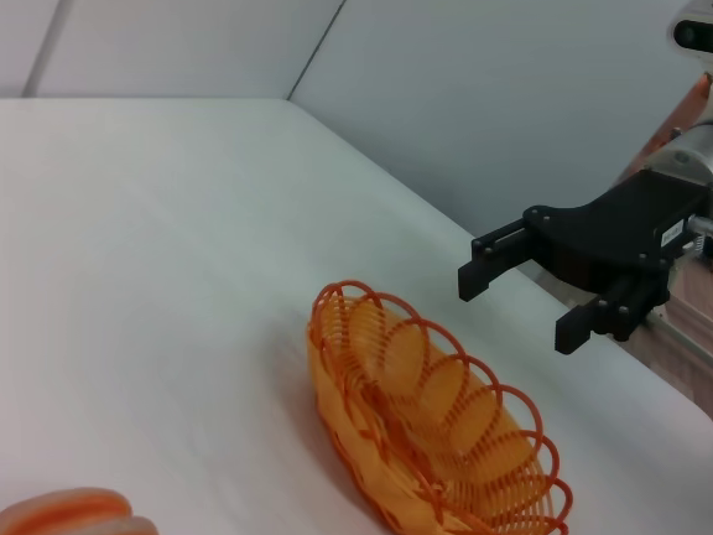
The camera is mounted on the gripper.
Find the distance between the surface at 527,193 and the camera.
80.2 centimeters

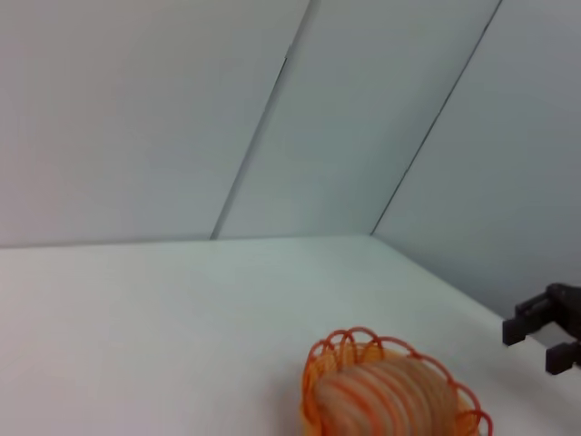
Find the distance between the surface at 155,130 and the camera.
46.9 centimeters

